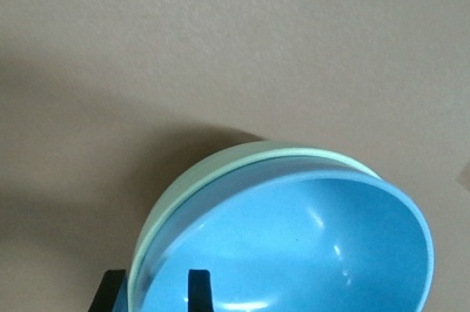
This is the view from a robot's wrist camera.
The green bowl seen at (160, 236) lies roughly 0.022 m from the fingertips.
